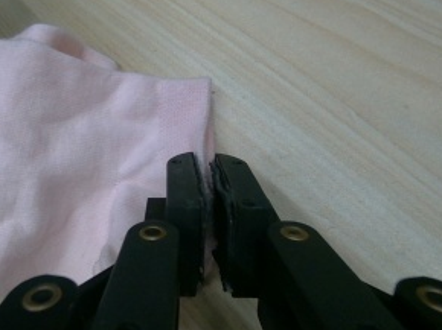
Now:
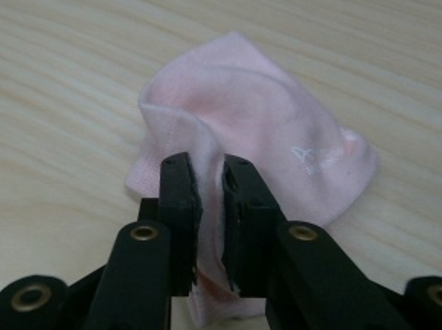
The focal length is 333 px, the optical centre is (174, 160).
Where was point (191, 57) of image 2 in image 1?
out of view
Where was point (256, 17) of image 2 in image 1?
out of view
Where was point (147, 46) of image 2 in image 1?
out of view
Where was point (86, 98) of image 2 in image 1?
out of view
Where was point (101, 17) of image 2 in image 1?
out of view
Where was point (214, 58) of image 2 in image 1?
out of view
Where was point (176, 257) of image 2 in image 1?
on the gripper
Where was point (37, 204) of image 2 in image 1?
out of view
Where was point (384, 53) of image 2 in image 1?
out of view
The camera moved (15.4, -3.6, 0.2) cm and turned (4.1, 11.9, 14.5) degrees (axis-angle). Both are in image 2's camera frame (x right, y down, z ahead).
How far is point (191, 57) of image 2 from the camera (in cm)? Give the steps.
Match in image 1: out of view, so can't triangulate
Depth by eye ≈ 12.5 cm
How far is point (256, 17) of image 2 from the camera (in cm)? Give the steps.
Match in image 1: out of view, so can't triangulate
Depth by eye ≈ 15.4 cm
